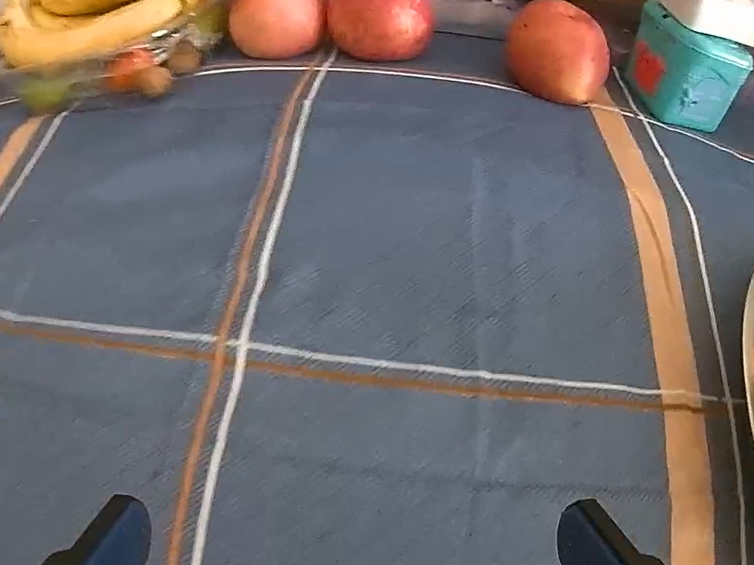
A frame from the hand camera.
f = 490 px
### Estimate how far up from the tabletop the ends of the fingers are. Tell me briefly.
The tool tip's height over the tabletop is 5.4 cm.

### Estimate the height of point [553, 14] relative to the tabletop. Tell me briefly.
Relative to the tabletop, the height of point [553, 14] is 6.1 cm.

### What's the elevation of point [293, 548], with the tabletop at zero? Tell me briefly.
Measured up from the tabletop, point [293, 548] is at 0.0 cm.

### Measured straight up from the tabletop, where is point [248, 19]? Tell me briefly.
Relative to the tabletop, the height of point [248, 19] is 3.6 cm.

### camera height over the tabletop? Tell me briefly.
The camera is 18.6 cm above the tabletop.

